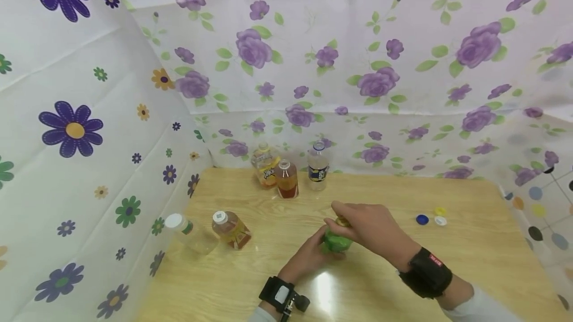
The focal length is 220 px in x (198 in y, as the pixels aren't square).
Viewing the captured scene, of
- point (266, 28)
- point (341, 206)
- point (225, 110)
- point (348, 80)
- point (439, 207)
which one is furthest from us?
point (439, 207)

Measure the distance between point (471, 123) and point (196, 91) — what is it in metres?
0.708

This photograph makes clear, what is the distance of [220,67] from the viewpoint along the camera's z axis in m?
0.523

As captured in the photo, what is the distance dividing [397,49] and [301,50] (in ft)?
0.637

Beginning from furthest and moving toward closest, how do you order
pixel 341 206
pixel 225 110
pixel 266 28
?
pixel 225 110
pixel 266 28
pixel 341 206

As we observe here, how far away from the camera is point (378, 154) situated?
0.695 meters

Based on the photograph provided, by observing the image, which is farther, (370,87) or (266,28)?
(370,87)

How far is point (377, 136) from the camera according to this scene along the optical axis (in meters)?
0.640

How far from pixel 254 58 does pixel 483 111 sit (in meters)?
0.574

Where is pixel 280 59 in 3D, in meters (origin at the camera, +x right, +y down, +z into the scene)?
(-0.018, -0.258, 0.498)

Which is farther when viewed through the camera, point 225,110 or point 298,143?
point 298,143

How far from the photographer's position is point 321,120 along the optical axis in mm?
620

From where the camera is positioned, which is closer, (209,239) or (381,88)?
(381,88)

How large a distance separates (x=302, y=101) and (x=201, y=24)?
28.3 cm

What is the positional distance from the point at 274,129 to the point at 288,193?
22.5 cm

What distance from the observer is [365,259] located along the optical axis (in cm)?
52.9

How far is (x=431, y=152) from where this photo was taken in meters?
0.650

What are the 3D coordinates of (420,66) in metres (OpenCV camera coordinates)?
(0.279, -0.223, 0.464)

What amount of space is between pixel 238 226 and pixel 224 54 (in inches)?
17.81

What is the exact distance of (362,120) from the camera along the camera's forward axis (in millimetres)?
605

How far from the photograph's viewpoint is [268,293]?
46.1 centimetres

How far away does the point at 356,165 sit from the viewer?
74.1 centimetres

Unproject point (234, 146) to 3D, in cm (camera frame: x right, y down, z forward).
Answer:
(-18.0, -5.7, 73.7)
